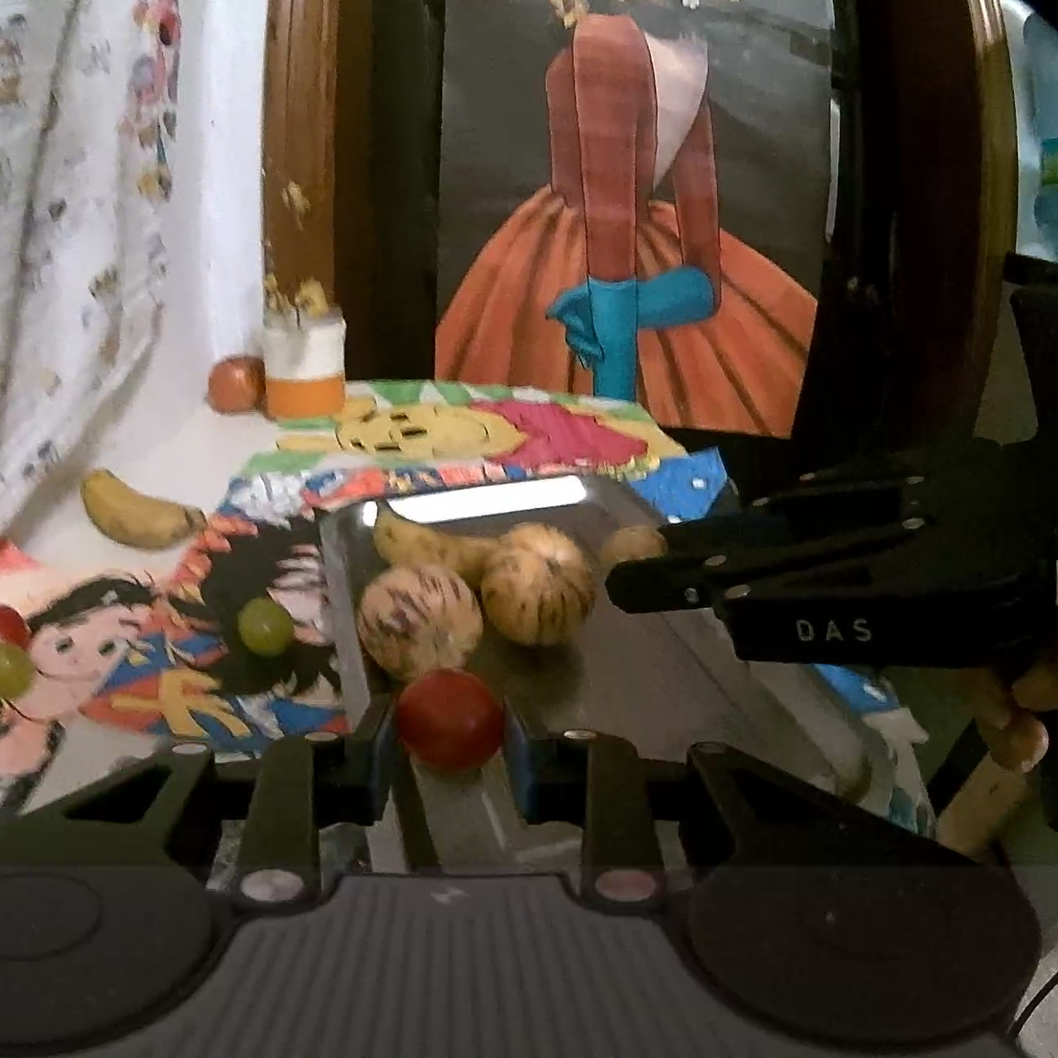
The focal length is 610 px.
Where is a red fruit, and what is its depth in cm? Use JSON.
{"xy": [448, 721], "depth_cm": 14.7}
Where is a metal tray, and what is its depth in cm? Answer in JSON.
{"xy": [688, 692], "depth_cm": 24.9}
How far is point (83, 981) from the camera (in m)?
0.038
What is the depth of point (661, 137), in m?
0.649
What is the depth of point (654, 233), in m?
0.726
